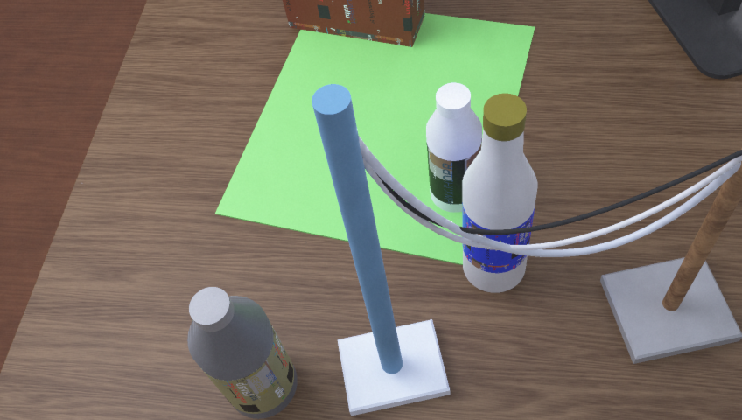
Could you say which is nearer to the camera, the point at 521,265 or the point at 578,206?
the point at 521,265

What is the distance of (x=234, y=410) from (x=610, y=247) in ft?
1.170

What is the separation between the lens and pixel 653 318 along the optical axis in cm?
65.6

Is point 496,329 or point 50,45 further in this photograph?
point 50,45

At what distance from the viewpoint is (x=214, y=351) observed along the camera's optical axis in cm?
55.3

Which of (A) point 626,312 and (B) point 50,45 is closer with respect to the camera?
(A) point 626,312

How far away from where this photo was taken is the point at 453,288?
2.323 feet

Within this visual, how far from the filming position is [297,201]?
778mm

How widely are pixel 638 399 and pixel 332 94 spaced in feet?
1.405

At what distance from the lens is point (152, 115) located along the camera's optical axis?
0.869 meters

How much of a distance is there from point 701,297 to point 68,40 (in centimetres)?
179.8

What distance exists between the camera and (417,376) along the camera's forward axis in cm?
65.0

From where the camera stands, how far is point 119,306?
73.6 cm

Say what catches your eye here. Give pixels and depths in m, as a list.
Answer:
- bottle [241,353]: 0.558 m

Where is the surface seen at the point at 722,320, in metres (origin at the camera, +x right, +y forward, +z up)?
(0.307, 0.648, -0.097)

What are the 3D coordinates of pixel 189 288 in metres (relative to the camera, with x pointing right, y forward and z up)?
(-0.181, 0.739, -0.078)

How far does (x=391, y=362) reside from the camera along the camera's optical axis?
63.1cm

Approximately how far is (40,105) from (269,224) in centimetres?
134.3
